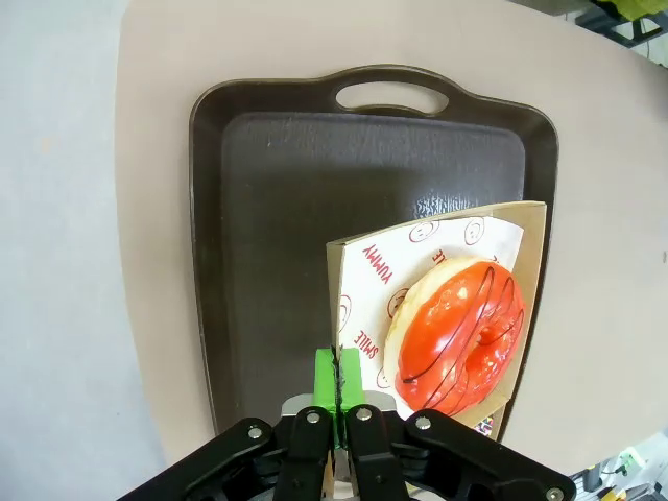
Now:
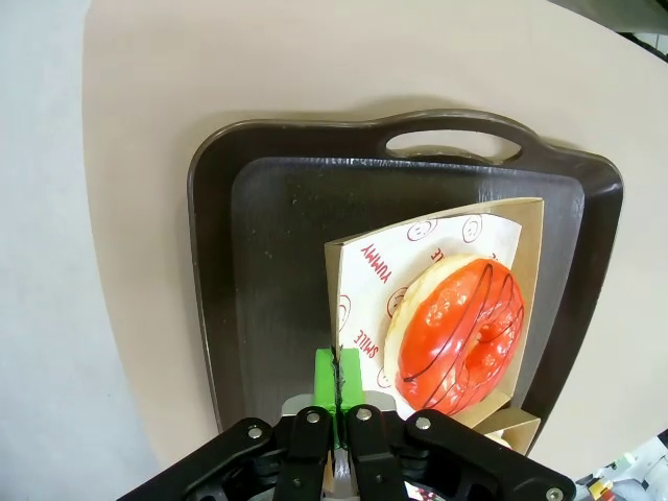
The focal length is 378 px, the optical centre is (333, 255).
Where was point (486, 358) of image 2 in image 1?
moved
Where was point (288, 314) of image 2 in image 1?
[265, 240]
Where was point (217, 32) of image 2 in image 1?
[216, 27]
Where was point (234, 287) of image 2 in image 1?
[222, 214]
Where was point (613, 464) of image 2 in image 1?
[623, 470]
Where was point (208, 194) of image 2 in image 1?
[204, 133]
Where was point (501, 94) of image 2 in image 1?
[433, 62]
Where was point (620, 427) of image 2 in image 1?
[616, 406]
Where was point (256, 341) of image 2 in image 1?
[238, 265]
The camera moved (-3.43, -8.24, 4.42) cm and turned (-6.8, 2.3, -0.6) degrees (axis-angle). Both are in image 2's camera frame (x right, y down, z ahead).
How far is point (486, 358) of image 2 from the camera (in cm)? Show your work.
Same point in image 1: it moved, so can't triangulate
Depth by eye ≈ 18.1 cm
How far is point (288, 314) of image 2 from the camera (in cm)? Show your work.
Same point in image 1: (265, 240)
Lens distortion: small
Without the rotation = (265, 240) rotated by (6.8, -2.3, 0.6) degrees = (249, 194)
Disparity in y = 194 − 314 = -120 px
Pixels from centre = 194 − 255 = -61 px
Depth = (focal length × move down − pixels from centre × move ahead) / disparity = (378 × (-8.24) − (-61) × 4.42) / (-120) = (-3114.72 − (-269.62)) / (-120) = -2845.1 / (-120) = 23.7 cm
